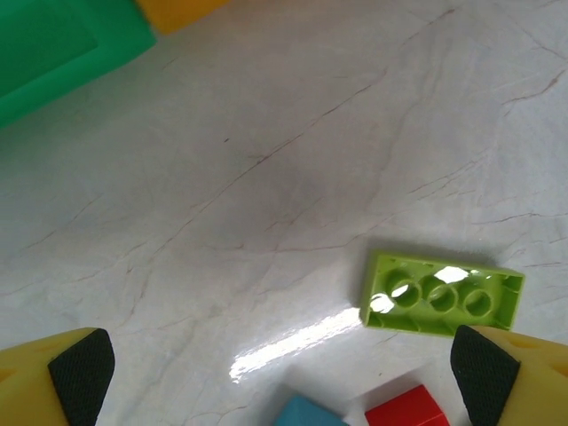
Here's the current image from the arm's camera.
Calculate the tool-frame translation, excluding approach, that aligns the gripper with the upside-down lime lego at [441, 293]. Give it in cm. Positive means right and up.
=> [6.9, -2.3]
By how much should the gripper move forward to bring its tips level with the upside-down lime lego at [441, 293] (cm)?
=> 5.0
